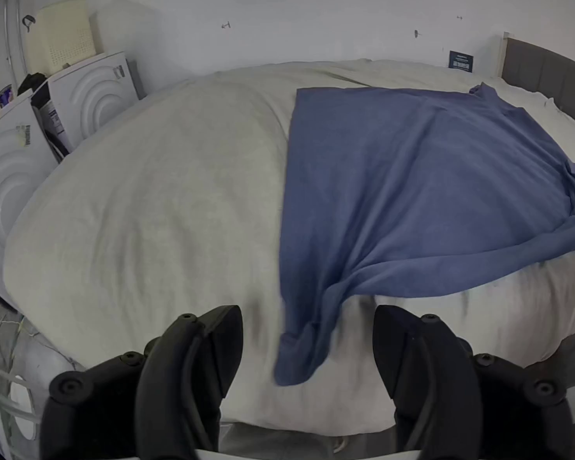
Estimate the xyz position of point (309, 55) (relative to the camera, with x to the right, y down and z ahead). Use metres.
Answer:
(0.096, -0.870, 0.878)

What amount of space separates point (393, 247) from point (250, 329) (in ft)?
0.43

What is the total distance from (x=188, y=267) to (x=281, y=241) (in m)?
0.09

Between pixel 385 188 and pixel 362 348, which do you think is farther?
pixel 385 188

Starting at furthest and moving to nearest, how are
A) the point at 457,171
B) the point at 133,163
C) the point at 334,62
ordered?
the point at 334,62, the point at 133,163, the point at 457,171

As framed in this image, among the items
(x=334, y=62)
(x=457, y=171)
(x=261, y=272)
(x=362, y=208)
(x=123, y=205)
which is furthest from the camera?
(x=334, y=62)

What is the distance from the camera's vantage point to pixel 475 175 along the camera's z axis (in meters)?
0.21

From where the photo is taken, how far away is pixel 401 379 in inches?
2.80

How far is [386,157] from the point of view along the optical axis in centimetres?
23.4

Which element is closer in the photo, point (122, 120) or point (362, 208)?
point (362, 208)

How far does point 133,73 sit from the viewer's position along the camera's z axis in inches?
36.96

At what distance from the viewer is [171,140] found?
1.162 feet

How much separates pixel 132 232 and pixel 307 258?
19.7 centimetres

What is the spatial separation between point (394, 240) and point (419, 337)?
122 millimetres

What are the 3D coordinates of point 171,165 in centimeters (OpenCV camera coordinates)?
(-17.3, -9.1, 29.2)

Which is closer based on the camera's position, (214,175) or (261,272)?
(261,272)

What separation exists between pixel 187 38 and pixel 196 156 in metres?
1.13

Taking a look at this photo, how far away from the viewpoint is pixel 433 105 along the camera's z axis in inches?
12.06

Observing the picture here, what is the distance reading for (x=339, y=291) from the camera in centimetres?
15.3

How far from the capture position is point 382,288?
154mm

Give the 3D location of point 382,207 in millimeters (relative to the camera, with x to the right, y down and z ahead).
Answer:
(87, -20, 191)

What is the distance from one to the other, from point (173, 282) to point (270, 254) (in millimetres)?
88

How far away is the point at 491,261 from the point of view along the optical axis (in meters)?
0.14
